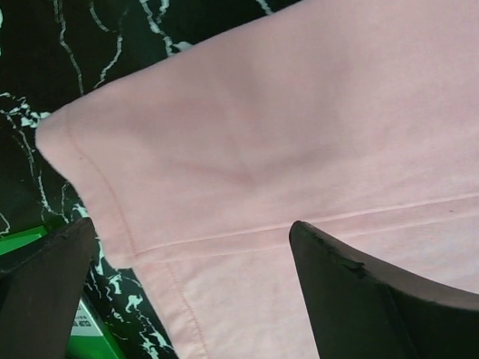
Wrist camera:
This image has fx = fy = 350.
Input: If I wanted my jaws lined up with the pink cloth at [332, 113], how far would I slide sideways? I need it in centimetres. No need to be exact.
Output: Estimate: 6 centimetres right.
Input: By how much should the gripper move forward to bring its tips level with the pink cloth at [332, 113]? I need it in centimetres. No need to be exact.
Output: I'd say 5 centimetres.
